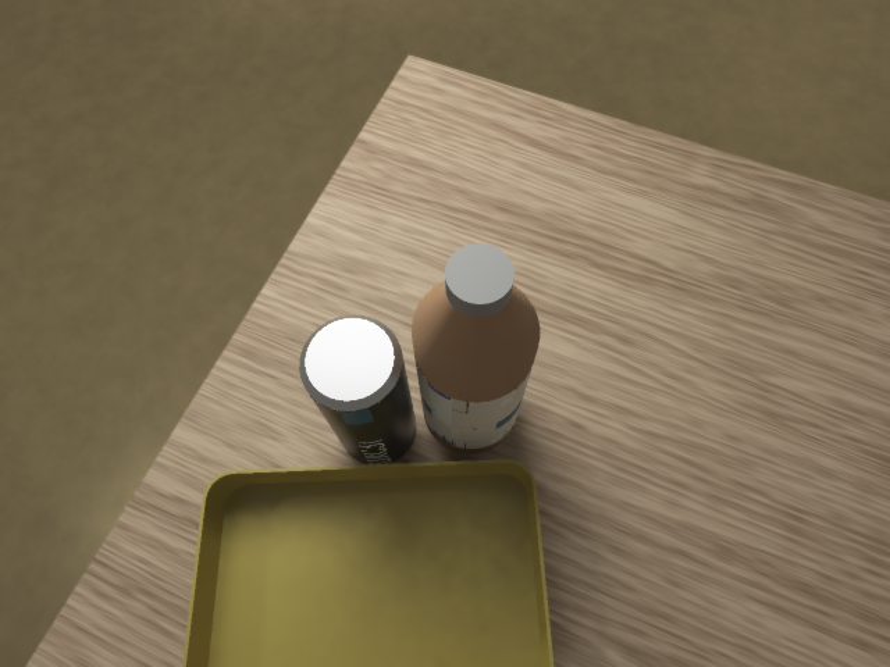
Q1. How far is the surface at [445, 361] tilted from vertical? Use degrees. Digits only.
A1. 28

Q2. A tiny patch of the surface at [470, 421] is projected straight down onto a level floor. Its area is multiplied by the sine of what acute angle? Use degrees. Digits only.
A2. 0

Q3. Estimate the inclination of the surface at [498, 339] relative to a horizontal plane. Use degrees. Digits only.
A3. 62

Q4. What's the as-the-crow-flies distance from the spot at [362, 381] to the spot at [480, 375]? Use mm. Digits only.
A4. 59

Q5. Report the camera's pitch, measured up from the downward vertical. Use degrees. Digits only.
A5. 24

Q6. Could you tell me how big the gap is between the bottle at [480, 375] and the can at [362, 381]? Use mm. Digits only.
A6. 6

